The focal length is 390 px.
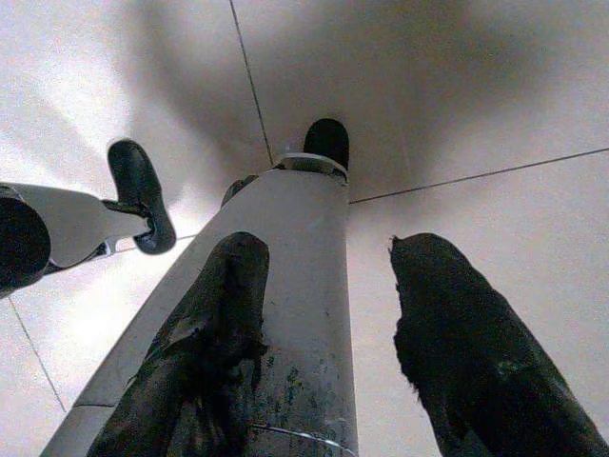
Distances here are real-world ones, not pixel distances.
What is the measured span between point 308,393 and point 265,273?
0.03 metres

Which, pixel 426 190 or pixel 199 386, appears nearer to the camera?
pixel 199 386

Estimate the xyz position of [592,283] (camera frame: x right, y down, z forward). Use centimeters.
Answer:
(45.3, 9.1, 59.3)

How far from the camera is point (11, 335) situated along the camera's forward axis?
716 mm

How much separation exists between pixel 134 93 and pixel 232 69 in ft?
0.49

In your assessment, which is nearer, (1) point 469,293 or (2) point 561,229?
(1) point 469,293

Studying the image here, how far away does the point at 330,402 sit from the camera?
98mm

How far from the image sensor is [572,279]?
0.59m

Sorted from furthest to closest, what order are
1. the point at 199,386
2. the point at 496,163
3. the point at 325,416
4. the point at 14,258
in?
1. the point at 496,163
2. the point at 14,258
3. the point at 325,416
4. the point at 199,386

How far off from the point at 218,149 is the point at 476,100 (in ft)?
1.23

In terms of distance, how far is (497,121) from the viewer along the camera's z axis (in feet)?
1.73

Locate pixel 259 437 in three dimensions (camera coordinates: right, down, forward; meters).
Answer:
(-0.009, 0.045, 0.080)

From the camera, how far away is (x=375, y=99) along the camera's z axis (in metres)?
0.53

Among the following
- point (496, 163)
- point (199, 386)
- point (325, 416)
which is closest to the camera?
point (199, 386)

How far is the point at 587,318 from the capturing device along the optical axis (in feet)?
2.02

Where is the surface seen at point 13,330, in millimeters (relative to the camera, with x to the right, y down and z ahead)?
(-544, 199, 711)

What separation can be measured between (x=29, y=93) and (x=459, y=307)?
693 mm

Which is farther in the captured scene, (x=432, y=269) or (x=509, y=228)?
(x=509, y=228)

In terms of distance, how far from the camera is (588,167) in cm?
53.7

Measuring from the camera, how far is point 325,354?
10.8cm

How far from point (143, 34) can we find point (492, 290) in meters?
0.59

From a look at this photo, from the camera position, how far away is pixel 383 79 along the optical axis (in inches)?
20.53

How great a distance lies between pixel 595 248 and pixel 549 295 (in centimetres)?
9.8
